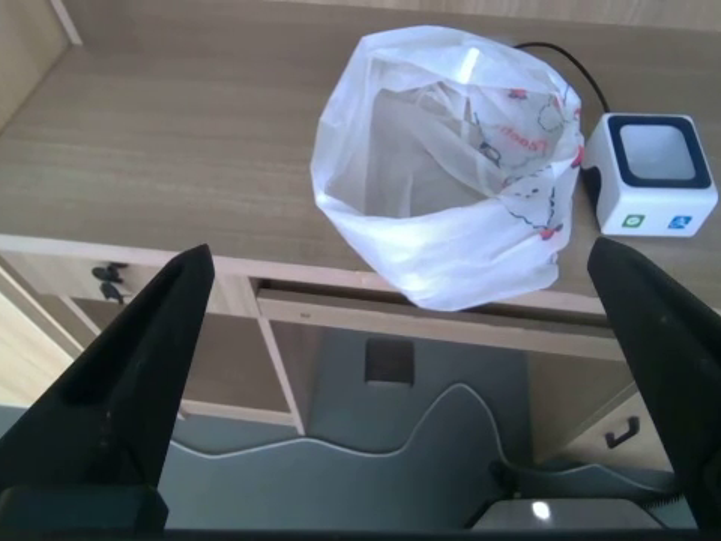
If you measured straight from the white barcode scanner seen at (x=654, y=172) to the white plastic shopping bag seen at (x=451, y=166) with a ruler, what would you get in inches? 7.6 inches
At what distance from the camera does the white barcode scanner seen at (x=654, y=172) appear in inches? 18.7 inches
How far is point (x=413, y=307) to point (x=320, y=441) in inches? 24.4 inches
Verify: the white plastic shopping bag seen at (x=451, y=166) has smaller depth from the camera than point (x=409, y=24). yep
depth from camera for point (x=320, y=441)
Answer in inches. 42.1 inches
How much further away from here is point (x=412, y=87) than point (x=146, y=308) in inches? 18.4 inches
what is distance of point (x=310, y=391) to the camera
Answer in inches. 41.1 inches
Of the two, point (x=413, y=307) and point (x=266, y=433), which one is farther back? point (x=266, y=433)
